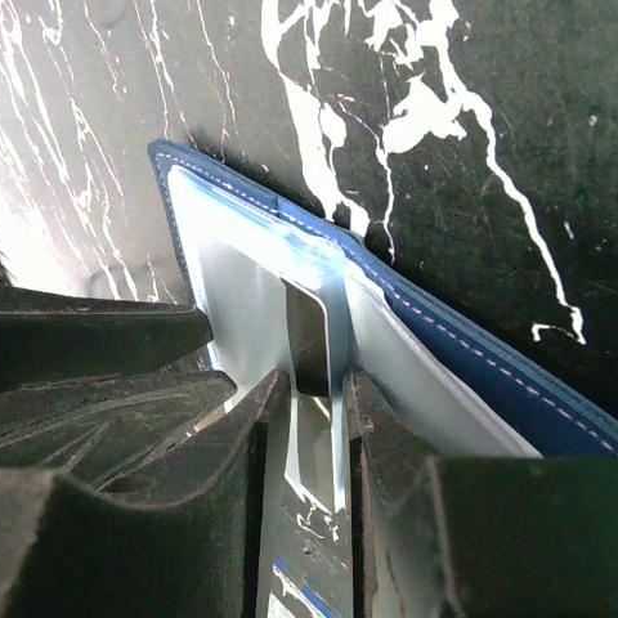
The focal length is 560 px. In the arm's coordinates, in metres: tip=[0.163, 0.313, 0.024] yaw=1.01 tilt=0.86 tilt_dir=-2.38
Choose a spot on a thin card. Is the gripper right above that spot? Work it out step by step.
Thin card: pixel (308, 337)
Where the gripper would land: (312, 380)
Offset right in the image ≈ -0.002 m
Offset up in the image ≈ 0.013 m
Image right, in the arm's axes = (cos(yaw), sin(yaw)) = (cos(1.01), sin(1.01)) = (0.532, 0.847)
Image up, in the arm's axes = (-sin(yaw), cos(yaw)) = (-0.847, 0.532)
Move = offset right * image right + offset up * image up = -0.002 * (0.532, 0.847) + 0.013 * (-0.847, 0.532) = (-0.012, 0.005) m
Goal = tip + move = (0.163, 0.313) + (-0.012, 0.005) = (0.151, 0.318) m
Length of the move = sqrt((-0.012)^2 + 0.005^2) = 0.013 m
Lined up (within 0.02 m)? 0.013 < 0.02, so yes
